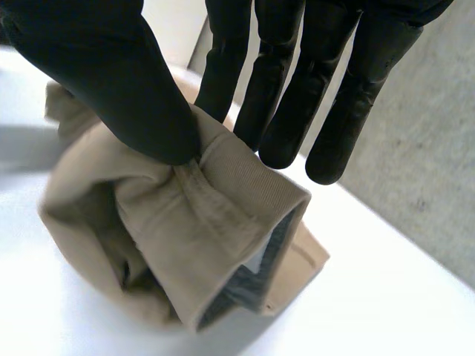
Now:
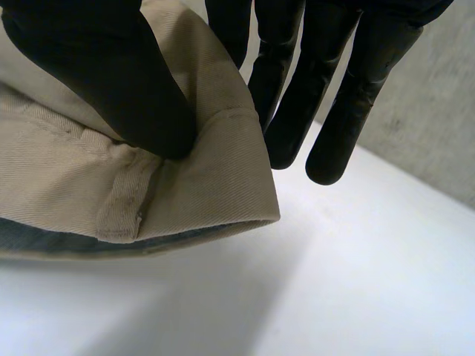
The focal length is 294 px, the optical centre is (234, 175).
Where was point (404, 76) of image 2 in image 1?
[433, 162]
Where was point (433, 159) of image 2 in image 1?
[456, 246]
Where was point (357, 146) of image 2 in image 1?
[380, 219]
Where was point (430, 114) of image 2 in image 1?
[456, 202]
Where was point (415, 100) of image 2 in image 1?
[442, 186]
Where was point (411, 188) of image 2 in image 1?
[428, 270]
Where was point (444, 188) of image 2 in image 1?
[465, 277]
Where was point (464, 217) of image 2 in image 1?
out of view
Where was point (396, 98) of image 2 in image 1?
[424, 180]
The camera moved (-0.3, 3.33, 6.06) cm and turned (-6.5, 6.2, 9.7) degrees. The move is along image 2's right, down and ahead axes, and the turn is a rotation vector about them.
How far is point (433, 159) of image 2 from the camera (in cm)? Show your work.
In image 1: (456, 246)
Lens distortion: small
With the camera's turn undone = (456, 246) rotated by (6.5, -6.2, -9.7) degrees = (412, 176)
Shift in x = 412 - 433 = -21 px
Pixels from centre = 412 - 234 = 178 px
Depth = (focal length * move right - pixels from centre * move ahead) / shift = (294 * (-0.3) - 178 * 6.06) / (-21) = (-88.2 - 1078.68) / (-21) = -1166.88 / (-21) = 55.6 cm
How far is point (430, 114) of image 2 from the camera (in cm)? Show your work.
In image 1: (456, 202)
Lens distortion: small
With the camera's turn undone = (456, 202) rotated by (6.5, -6.2, -9.7) degrees = (409, 135)
Shift in x = 409 - 430 = -21 px
Pixels from centre = 409 - 234 = 175 px
Depth = (focal length * move right - pixels from centre * move ahead) / shift = (294 * (-0.3) - 175 * 6.06) / (-21) = (-88.2 - 1060.5) / (-21) = -1148.7 / (-21) = 54.7 cm
